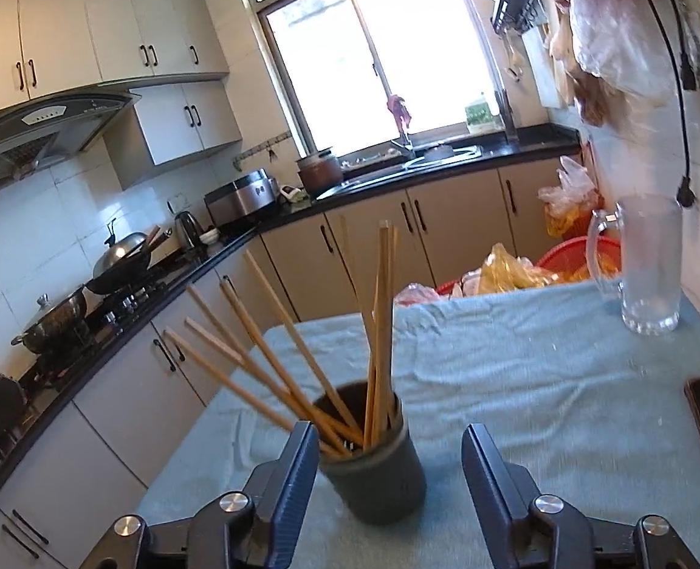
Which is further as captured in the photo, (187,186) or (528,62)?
(187,186)

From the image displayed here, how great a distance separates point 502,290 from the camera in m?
0.77

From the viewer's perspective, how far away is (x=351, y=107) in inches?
76.44

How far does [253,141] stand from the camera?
2.08 m

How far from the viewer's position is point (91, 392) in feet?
2.74

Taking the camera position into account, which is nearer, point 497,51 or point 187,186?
point 497,51

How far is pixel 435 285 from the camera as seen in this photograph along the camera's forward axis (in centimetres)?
157.0

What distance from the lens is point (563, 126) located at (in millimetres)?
1261

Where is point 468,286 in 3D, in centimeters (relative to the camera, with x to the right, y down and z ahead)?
(29.1, 0.0, 88.6)

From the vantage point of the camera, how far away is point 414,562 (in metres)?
0.22

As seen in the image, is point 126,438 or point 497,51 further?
point 497,51

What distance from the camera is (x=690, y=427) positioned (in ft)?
0.67

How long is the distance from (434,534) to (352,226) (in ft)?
4.57

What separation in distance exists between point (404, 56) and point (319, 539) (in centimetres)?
206.2

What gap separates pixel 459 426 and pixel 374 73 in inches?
77.54

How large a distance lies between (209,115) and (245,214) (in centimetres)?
71.8

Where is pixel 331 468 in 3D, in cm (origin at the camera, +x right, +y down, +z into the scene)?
(-1.5, 12.5, 23.2)

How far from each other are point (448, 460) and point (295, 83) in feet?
7.16

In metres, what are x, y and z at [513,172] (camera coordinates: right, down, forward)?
(0.587, -0.429, 1.244)

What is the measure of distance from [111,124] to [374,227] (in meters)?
1.31

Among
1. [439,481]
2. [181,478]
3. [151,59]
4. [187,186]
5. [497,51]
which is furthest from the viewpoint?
[187,186]

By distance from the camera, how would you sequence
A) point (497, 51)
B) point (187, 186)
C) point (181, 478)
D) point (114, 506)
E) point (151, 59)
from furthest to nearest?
point (187, 186) → point (497, 51) → point (151, 59) → point (114, 506) → point (181, 478)

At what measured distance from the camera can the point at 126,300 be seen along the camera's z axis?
1158 millimetres
